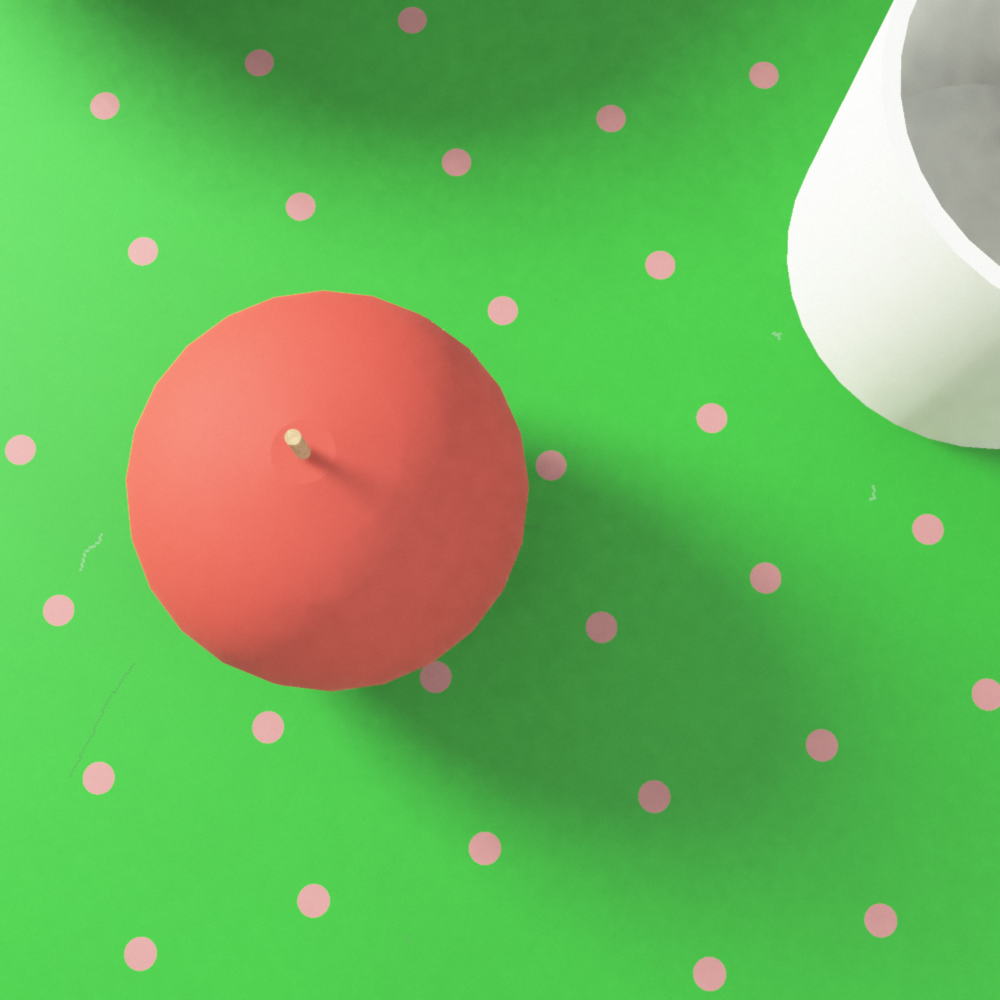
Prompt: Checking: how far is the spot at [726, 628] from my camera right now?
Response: 27.5 cm

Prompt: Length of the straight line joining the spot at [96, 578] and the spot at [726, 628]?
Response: 12.9 cm

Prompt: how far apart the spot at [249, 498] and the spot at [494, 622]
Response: 7.6 cm

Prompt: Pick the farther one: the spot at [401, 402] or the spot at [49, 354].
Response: the spot at [49, 354]

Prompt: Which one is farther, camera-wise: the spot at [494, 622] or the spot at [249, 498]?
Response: the spot at [494, 622]

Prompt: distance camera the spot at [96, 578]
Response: 27.8 cm

